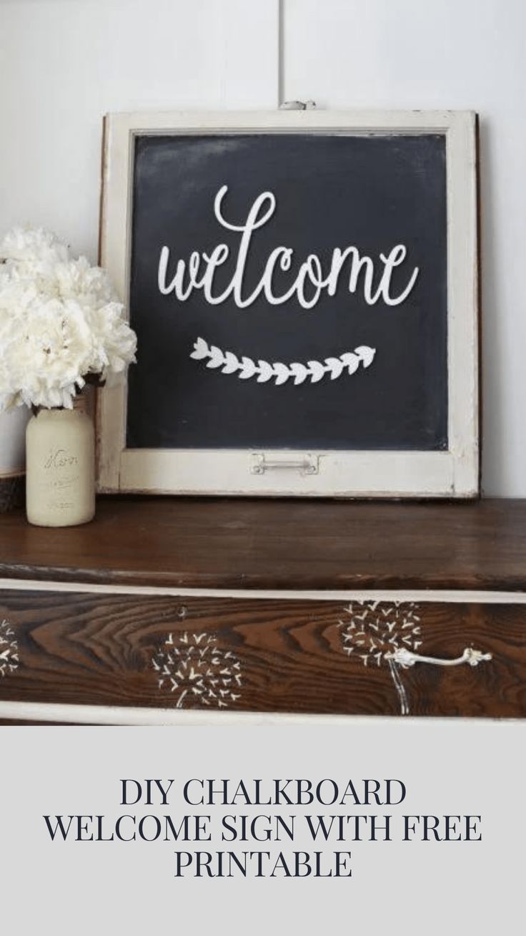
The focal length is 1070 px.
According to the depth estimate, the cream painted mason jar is 147 centimetres from the camera.
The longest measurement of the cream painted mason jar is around 16 centimetres.
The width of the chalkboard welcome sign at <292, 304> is 59 centimetres.
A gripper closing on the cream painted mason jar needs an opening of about 9 centimetres.
